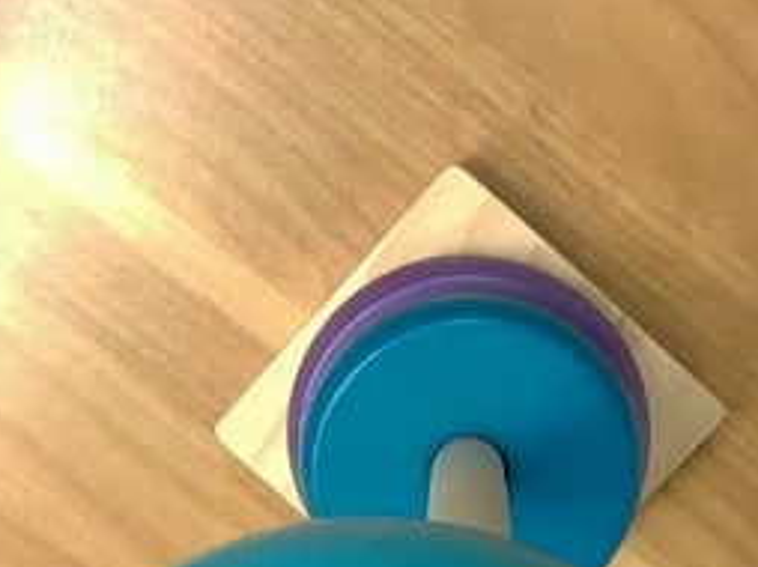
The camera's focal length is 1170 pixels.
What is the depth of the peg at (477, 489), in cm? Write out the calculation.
Physical size ≈ 1.3 cm
Opposite edges: (431, 489), (505, 489)
Apparent size = 505 - 431 = 74 px
Distance from the camera = focal length * physical size / apparent size = 1170 * 1.3 / 74 = 20.6 cm
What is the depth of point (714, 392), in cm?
27.9
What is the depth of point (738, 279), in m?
0.27
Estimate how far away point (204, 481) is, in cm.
29.1
